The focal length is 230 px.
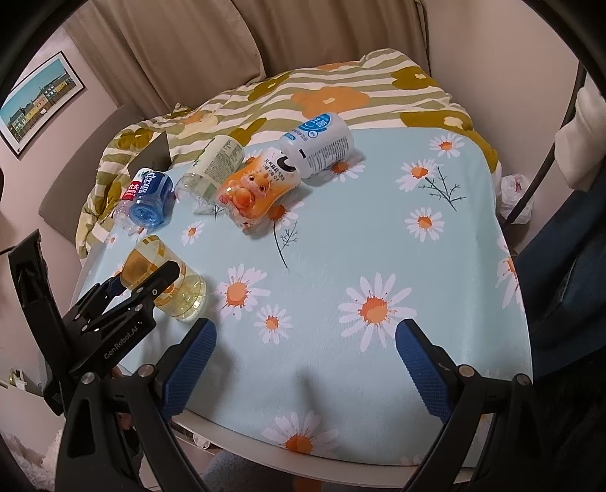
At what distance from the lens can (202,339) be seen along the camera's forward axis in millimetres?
98

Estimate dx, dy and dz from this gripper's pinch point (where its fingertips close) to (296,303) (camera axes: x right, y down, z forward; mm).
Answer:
(-7, 5, 79)

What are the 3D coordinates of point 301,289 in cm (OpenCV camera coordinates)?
(-0.2, 2.9, 21.4)

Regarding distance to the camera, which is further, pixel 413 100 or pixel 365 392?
pixel 413 100

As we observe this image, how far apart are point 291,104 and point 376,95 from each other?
12.45 inches

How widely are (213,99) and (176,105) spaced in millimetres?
551

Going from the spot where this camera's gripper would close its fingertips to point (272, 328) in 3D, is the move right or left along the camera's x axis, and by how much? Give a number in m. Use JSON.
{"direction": "left", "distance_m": 0.029}

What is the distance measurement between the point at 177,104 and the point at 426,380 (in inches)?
82.06

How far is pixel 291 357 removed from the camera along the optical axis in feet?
0.608

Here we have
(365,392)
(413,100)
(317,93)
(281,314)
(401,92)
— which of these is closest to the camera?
(365,392)

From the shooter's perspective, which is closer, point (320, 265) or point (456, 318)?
point (456, 318)

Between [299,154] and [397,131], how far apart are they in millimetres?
166

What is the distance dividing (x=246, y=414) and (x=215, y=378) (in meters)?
0.048

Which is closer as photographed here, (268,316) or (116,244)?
(268,316)

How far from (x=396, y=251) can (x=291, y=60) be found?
4.921 feet

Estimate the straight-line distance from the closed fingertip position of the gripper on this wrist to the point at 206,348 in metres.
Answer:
0.056

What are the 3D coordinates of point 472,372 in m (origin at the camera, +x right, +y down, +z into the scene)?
(0.064, 0.044, 0.063)

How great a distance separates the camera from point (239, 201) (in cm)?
22.5

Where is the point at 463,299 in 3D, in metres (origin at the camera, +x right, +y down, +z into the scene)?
(0.135, 0.035, 0.161)

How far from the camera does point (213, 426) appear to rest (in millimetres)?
161

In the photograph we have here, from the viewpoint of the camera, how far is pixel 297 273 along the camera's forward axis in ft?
0.731

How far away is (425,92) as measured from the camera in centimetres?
57.6

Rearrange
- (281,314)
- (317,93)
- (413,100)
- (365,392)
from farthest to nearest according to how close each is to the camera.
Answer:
(317,93) → (413,100) → (281,314) → (365,392)

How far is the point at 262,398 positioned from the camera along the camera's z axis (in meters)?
0.172

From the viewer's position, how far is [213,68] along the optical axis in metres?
1.057

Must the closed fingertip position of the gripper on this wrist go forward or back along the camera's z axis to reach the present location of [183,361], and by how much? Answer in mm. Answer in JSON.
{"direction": "back", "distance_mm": 51}

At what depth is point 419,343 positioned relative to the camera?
0.288ft
